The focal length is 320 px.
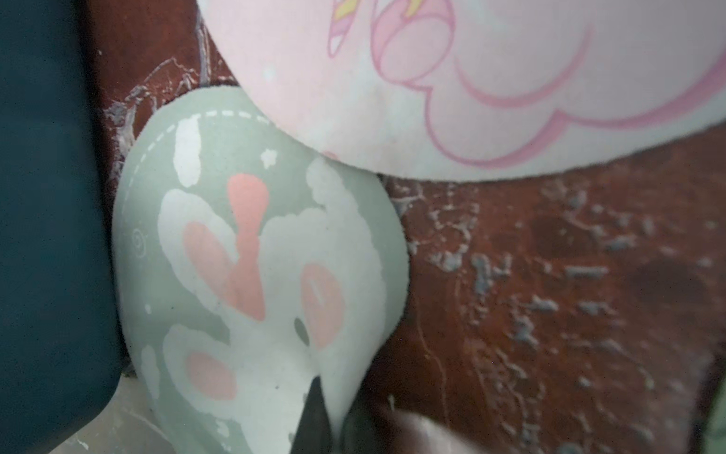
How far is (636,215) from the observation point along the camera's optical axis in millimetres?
66

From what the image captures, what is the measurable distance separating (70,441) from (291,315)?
299 mm

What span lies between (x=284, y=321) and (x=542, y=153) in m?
0.09

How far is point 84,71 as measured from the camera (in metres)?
0.14

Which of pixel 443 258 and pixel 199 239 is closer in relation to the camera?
pixel 443 258

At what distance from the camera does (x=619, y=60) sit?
61 mm

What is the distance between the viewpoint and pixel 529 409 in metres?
0.08

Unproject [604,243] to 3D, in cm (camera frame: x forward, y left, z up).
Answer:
(6.9, -4.8, -0.3)

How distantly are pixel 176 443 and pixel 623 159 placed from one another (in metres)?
0.21

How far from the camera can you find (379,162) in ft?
0.27

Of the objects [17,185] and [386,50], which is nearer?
[386,50]

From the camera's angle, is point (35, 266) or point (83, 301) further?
point (83, 301)

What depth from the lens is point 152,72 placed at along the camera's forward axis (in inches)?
4.56

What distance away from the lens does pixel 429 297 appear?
0.288ft

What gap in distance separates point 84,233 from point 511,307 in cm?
17.1

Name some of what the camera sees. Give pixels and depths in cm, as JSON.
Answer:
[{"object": "unicorn coaster", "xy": [500, 56], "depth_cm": 6.8}]

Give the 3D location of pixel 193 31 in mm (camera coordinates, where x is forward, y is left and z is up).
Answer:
(103, 60, 64)

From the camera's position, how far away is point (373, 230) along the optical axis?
0.284 feet
